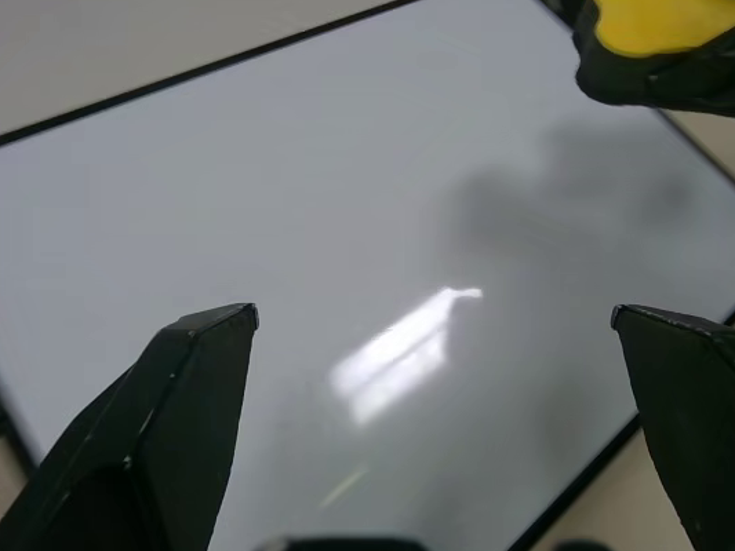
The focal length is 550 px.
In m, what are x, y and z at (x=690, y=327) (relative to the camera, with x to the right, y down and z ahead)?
(0.049, 0.008, 0.079)

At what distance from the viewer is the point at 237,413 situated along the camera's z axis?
93 millimetres

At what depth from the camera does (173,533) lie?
2.63 inches

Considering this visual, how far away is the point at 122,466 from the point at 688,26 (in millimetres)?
163

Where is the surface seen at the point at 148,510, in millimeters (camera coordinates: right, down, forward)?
(-25, 27, 63)

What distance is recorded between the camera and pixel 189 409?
2.81 inches

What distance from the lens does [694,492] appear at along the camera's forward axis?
0.076 metres

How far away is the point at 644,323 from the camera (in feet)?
0.309

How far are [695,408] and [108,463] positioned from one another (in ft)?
0.255

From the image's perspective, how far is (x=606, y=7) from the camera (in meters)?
0.146

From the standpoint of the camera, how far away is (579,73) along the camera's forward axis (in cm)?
15.5

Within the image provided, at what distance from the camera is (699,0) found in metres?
0.143

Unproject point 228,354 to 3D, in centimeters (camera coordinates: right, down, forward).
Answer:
(-2.3, 1.3, 8.8)

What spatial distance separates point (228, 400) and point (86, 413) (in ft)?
0.080

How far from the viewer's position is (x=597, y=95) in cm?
15.4
